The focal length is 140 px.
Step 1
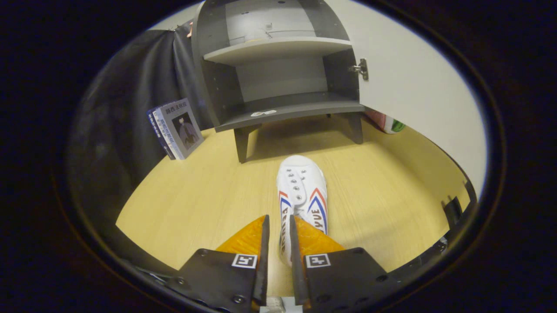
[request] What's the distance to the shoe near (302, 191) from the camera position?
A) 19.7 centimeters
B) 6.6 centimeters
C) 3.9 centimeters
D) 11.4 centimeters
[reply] A) 19.7 centimeters
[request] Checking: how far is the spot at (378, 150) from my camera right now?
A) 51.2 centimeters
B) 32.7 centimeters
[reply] B) 32.7 centimeters
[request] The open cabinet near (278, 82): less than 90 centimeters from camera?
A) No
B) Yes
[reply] B) Yes
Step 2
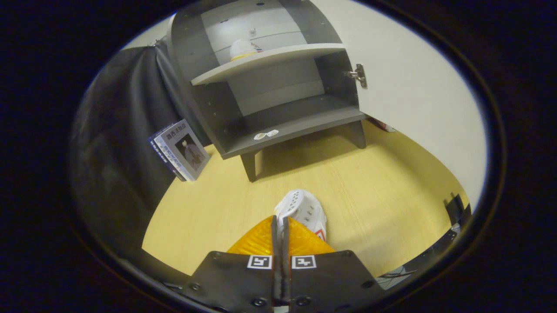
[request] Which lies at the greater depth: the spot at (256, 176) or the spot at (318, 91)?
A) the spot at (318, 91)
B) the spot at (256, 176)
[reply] A) the spot at (318, 91)
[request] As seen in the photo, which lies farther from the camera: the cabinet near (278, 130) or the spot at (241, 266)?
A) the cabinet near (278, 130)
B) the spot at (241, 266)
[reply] A) the cabinet near (278, 130)
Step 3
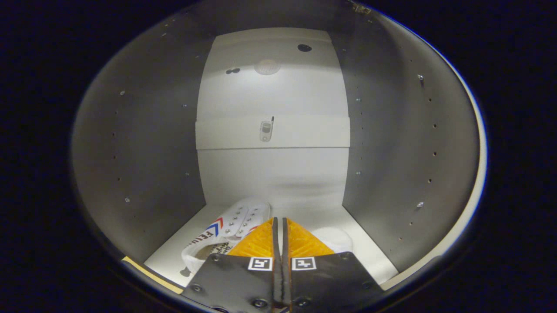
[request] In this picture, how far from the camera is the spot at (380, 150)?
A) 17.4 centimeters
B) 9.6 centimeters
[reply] A) 17.4 centimeters
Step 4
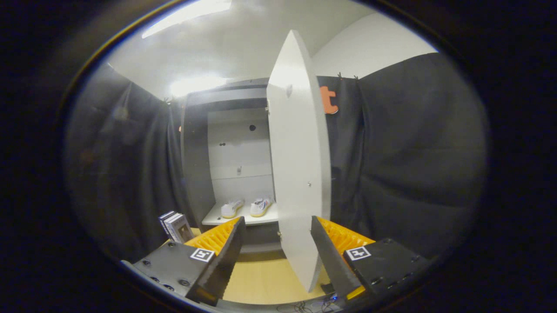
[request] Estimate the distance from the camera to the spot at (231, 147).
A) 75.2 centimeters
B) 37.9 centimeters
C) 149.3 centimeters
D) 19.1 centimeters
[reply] A) 75.2 centimeters
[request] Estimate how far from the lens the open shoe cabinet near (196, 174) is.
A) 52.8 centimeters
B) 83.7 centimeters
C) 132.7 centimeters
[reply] A) 52.8 centimeters
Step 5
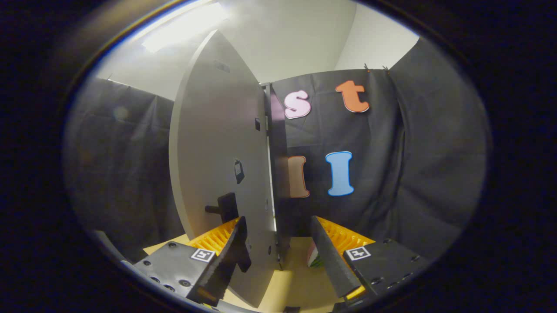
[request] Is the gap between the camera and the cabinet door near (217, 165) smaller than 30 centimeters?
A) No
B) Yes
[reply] B) Yes
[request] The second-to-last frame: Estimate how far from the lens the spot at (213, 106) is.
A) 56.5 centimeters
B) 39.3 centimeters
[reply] A) 56.5 centimeters
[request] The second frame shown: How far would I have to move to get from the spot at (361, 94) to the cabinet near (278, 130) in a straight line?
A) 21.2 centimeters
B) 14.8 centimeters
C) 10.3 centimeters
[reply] A) 21.2 centimeters
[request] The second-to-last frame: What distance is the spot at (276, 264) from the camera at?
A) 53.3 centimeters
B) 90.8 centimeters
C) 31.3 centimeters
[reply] A) 53.3 centimeters
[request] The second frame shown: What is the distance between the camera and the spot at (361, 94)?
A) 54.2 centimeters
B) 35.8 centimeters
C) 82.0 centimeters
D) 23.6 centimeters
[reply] D) 23.6 centimeters
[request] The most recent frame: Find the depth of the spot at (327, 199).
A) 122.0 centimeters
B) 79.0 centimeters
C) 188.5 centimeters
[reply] B) 79.0 centimeters
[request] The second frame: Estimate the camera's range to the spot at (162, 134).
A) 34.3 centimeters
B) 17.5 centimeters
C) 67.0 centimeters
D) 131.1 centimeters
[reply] A) 34.3 centimeters
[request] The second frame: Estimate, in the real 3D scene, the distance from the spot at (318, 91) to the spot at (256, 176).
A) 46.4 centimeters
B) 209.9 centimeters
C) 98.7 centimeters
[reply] A) 46.4 centimeters
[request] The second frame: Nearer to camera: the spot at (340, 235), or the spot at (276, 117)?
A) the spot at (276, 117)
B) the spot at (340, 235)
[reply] B) the spot at (340, 235)
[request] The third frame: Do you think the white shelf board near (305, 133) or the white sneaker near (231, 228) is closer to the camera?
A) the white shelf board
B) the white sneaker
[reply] B) the white sneaker
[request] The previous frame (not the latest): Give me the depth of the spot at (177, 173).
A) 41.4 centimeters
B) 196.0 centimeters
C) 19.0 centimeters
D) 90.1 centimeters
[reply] D) 90.1 centimeters
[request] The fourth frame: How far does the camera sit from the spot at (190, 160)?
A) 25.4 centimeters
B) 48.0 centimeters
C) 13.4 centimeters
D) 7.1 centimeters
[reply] B) 48.0 centimeters
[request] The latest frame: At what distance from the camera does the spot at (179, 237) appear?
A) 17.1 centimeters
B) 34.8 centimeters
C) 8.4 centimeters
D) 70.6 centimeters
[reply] D) 70.6 centimeters
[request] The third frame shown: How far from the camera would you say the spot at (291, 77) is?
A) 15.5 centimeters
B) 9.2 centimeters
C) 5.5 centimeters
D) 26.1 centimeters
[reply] D) 26.1 centimeters
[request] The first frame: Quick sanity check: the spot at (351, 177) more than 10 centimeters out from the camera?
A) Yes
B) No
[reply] A) Yes
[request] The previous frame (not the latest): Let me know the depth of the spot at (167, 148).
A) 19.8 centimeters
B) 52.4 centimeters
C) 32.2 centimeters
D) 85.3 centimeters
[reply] D) 85.3 centimeters
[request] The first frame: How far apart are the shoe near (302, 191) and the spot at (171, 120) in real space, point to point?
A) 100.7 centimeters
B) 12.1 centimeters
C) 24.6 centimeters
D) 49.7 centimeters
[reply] D) 49.7 centimeters
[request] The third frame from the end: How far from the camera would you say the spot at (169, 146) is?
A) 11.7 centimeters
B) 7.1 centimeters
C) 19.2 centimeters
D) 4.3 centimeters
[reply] C) 19.2 centimeters
